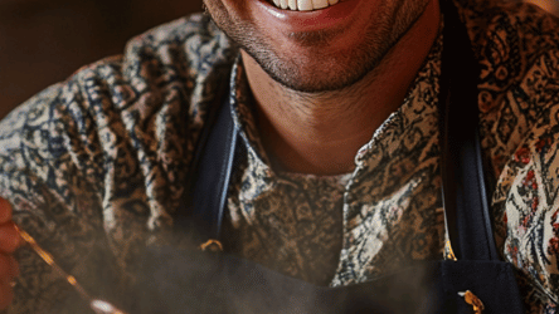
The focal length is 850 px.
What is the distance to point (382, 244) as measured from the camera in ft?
4.55

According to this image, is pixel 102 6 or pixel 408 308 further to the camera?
pixel 102 6

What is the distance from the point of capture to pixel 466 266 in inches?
50.7

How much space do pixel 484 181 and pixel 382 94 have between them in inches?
9.1

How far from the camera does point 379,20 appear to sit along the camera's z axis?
4.42 ft

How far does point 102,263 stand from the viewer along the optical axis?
1554 millimetres

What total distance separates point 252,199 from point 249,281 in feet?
0.48

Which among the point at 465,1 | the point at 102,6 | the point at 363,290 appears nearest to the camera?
the point at 363,290

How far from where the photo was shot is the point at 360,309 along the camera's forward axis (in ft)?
4.26

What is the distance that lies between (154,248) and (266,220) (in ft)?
0.66

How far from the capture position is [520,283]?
1.32 metres

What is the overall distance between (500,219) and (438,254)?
0.40ft

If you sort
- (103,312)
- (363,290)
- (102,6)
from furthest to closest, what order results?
(102,6) > (363,290) > (103,312)

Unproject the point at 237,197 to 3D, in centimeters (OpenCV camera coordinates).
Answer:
(-7, 7, 149)

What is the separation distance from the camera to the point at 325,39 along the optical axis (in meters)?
1.34

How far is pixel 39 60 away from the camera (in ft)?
12.1

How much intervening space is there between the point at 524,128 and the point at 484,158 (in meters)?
0.08

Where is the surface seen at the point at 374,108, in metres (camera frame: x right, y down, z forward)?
(0.16, -0.08, 1.46)

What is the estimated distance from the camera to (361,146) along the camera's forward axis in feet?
4.91

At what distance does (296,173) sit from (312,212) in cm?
8

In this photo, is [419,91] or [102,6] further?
[102,6]

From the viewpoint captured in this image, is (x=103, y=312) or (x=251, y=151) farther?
(x=251, y=151)

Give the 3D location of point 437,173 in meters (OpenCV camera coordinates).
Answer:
(0.26, 0.03, 1.40)
